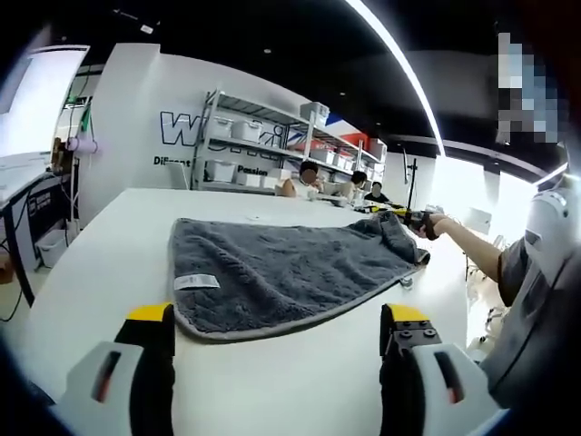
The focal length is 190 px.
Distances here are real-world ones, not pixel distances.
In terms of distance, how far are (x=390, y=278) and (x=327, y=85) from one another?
3618mm

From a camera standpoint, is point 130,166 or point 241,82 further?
point 241,82

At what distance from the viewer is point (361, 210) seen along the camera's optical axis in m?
1.30

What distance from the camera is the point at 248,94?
97.85 inches

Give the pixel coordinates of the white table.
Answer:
[109,263]

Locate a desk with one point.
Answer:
[27,195]

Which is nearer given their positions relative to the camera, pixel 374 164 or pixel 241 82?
pixel 241 82

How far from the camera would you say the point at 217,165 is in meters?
2.15

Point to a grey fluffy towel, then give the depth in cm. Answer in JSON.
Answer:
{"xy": [281, 268], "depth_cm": 27.2}

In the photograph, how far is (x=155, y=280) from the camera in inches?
7.28

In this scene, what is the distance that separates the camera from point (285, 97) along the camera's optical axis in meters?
2.89

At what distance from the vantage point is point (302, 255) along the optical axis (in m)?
0.33

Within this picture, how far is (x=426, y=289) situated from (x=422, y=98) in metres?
3.53

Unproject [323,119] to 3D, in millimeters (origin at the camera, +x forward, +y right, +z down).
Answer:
(2820, 632, -1646)

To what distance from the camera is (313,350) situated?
139 millimetres

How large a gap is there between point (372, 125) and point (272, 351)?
527.9cm

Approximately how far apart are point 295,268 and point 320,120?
10.049 ft

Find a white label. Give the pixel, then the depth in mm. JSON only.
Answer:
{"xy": [196, 282], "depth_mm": 194}

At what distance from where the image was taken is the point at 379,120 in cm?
384.0

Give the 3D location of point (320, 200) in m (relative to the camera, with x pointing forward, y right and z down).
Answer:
(1.581, 0.289, -0.159)

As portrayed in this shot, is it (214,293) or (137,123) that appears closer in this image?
(214,293)
